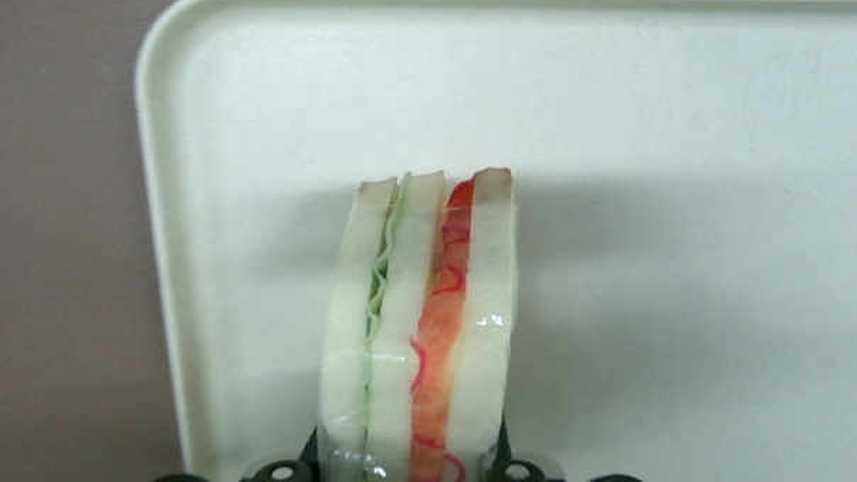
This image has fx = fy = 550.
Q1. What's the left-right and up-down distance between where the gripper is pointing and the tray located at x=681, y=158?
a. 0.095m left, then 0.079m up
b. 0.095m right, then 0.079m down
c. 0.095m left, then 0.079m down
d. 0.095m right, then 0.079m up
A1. d

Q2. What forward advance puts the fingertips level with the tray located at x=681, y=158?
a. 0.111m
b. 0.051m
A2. b

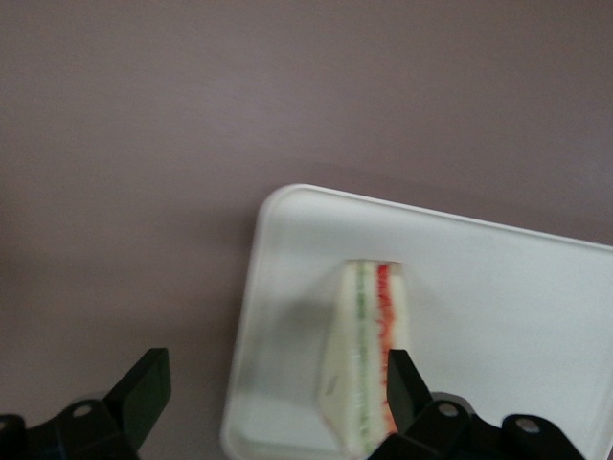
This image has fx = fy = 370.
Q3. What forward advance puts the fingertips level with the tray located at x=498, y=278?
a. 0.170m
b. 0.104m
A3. a

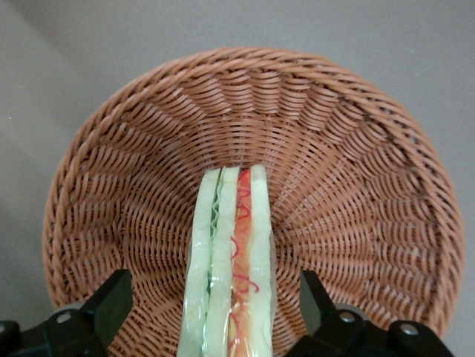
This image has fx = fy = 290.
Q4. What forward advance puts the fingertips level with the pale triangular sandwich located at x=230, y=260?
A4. 0.009m.

